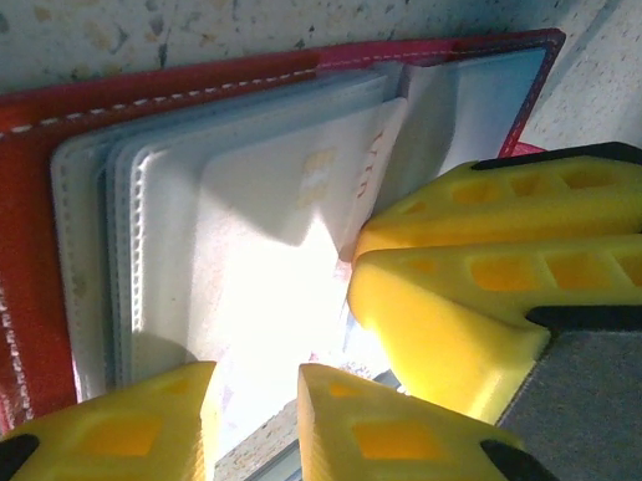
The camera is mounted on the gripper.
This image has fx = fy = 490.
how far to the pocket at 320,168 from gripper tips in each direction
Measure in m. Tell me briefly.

Looks like 0.011 meters right, 0.041 meters up and 0.012 meters forward.

